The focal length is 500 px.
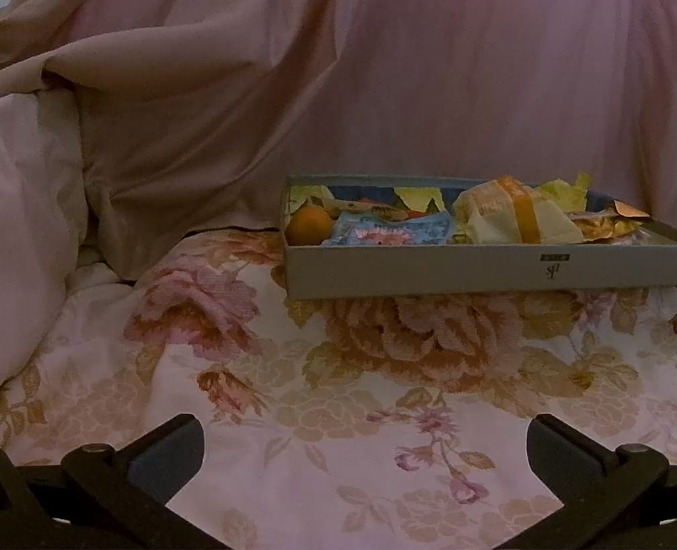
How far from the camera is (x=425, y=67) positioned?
0.600 metres

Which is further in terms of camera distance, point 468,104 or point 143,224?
point 468,104

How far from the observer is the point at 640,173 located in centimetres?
70.5

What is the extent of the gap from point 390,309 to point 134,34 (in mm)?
310

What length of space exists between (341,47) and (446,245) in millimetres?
277

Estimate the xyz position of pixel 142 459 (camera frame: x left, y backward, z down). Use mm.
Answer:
(43, -97, 39)

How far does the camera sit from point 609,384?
32.6 cm

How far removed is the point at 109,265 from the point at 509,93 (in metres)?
0.518

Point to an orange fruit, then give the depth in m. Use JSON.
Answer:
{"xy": [311, 226], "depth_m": 0.353}

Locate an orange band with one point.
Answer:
(521, 219)

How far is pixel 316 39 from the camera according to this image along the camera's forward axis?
49.7 centimetres

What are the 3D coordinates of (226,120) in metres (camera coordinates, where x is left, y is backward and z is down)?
(0.111, -0.473, -0.153)

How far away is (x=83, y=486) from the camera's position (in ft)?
0.246

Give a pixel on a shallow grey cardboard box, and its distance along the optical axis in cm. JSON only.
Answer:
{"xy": [494, 272], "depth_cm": 32.2}

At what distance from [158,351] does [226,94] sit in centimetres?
25.5

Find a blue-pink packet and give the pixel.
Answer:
(394, 232)

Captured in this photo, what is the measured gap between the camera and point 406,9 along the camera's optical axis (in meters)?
0.589

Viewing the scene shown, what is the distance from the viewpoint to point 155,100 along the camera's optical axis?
42.6cm

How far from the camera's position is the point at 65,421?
0.901ft

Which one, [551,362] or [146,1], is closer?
[551,362]

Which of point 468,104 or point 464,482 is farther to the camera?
point 468,104
